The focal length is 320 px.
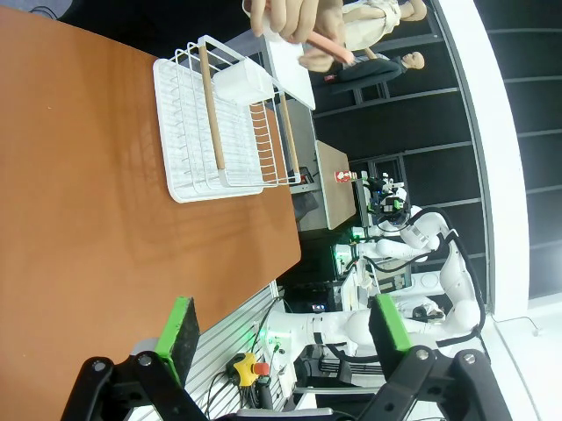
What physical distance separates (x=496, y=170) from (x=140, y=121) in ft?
14.910

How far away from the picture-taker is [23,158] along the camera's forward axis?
0.319 meters

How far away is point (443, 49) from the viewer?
12.589 feet

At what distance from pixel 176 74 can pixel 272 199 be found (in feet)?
1.748

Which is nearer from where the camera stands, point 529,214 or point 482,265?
point 529,214

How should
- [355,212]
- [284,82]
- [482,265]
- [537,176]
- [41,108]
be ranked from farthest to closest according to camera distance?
[482,265] → [537,176] → [355,212] → [284,82] → [41,108]

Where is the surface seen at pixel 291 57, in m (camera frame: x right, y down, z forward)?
(0.053, -0.753, 1.390)

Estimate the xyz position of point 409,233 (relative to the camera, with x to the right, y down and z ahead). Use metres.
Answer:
(0.485, 0.068, 1.127)

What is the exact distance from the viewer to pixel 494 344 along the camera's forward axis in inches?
126.11

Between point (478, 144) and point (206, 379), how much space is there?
4511 mm

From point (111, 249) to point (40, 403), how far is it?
0.262 metres

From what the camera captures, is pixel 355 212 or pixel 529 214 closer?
pixel 355 212

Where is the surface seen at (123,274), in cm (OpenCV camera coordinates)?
(-25.1, 9.5, 46.3)

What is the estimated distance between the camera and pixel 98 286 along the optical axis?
41.4 centimetres

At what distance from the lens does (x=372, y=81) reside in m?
2.560

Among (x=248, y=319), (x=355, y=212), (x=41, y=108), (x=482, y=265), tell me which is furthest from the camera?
(x=482, y=265)

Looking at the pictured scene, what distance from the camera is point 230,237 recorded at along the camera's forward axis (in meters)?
0.785

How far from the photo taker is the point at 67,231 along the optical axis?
0.378 metres

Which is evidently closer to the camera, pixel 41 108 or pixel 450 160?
pixel 41 108

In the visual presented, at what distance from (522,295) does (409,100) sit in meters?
3.415

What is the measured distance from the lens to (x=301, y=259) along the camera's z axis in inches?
87.99

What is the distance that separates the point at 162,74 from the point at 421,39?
15.132 feet

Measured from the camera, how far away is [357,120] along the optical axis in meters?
4.690
